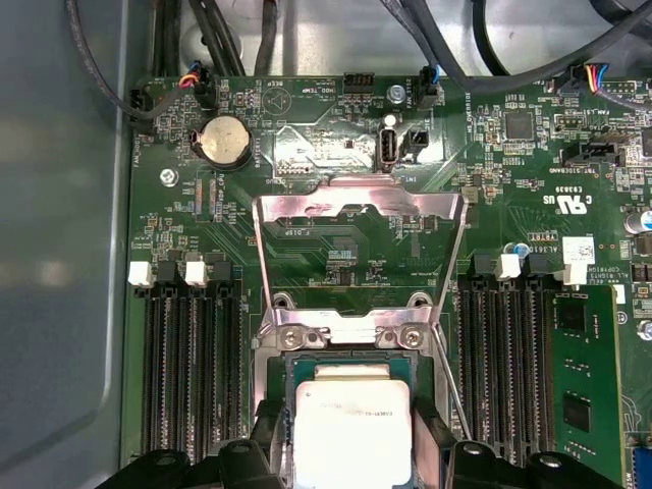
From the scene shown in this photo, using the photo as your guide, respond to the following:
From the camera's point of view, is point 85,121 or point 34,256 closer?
point 34,256

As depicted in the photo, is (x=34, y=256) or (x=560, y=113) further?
(x=560, y=113)

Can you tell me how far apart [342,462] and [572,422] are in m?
0.084

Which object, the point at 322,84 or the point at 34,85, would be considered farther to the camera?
the point at 322,84

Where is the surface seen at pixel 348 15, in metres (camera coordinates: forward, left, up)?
(0.189, -0.012, 0.110)

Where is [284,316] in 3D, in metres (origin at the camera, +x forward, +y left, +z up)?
(0.157, 0.015, -0.026)

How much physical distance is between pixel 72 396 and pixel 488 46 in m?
0.210

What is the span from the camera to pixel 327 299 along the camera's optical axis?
0.532ft

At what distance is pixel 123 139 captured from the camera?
0.535 ft

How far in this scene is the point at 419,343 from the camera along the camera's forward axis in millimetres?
155

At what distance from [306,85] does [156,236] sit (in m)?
0.089

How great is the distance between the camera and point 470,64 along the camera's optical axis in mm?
186

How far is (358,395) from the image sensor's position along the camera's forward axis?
5.89 inches

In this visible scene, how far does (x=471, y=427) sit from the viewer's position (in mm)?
156

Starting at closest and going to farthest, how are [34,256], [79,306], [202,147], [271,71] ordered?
1. [34,256]
2. [79,306]
3. [202,147]
4. [271,71]

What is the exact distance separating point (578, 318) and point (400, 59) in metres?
0.133

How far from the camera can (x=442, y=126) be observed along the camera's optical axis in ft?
0.556

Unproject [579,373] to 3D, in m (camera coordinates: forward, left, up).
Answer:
(0.141, -0.090, -0.044)

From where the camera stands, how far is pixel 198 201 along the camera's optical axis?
0.544 ft

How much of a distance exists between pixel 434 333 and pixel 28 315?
134mm

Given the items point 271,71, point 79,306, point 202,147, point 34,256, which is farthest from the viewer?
point 271,71

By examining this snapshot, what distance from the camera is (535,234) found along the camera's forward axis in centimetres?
16.5

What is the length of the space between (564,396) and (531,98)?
12.1cm
